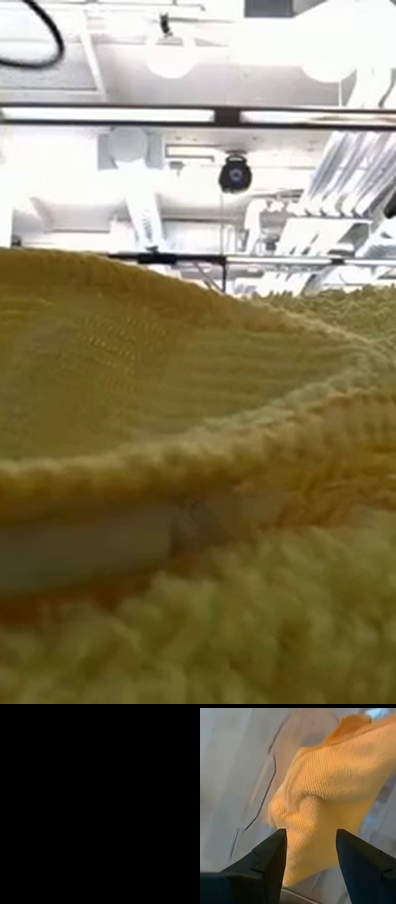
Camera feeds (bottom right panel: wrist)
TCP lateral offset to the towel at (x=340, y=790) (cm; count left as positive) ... -3
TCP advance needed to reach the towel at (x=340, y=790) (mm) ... 60
